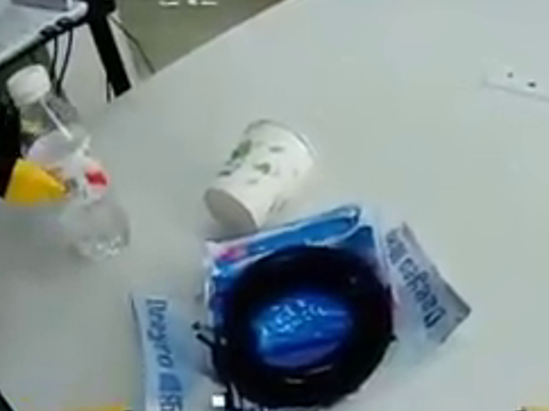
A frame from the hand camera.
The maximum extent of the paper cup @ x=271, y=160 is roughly 0.096 metres.
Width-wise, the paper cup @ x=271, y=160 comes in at 0.058 metres.
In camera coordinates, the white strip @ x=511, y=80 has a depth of 0.535 metres.
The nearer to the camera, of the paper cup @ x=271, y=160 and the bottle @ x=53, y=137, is the bottle.
